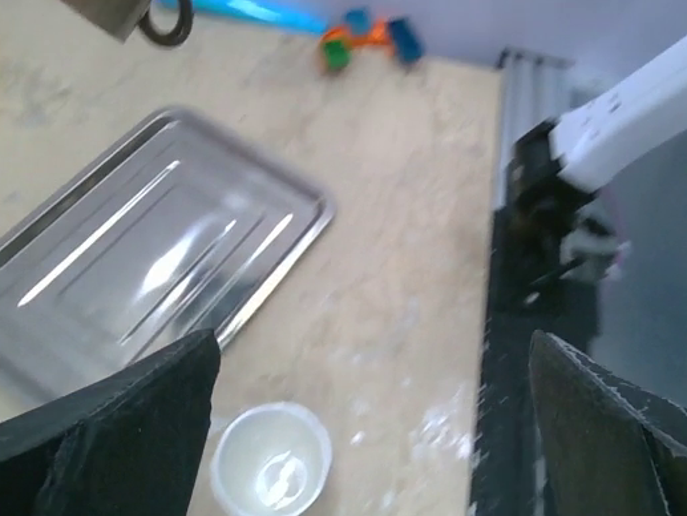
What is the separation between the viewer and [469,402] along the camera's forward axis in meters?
0.549

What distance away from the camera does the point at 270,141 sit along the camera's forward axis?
2.286 feet

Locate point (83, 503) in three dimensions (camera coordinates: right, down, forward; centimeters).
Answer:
(-3.8, 3.6, 8.8)

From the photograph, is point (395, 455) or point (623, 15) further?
point (623, 15)

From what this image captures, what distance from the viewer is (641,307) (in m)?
0.594

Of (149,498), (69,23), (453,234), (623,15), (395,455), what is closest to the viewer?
(149,498)

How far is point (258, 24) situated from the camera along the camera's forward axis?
2.608ft

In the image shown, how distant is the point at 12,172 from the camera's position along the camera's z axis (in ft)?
2.180

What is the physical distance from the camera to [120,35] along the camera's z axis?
0.258m

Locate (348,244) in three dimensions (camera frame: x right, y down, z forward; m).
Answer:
(0.008, -0.015, 0.633)

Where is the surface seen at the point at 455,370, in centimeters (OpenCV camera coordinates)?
(11.3, 11.2, 56.4)

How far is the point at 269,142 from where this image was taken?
69.5 centimetres

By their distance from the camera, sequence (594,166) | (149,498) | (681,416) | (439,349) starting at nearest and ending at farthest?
(681,416)
(149,498)
(594,166)
(439,349)

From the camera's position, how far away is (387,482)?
1.687 feet

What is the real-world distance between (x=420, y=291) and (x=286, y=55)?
14.99 inches

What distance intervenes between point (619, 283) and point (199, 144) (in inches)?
20.03

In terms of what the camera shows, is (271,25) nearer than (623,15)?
No

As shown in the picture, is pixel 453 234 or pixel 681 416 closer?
pixel 681 416

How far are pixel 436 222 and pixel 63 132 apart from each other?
44.5 centimetres

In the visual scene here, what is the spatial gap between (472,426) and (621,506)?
18.78 inches

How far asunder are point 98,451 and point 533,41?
0.792 metres

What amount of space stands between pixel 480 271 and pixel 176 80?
0.448 m

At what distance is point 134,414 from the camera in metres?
0.104
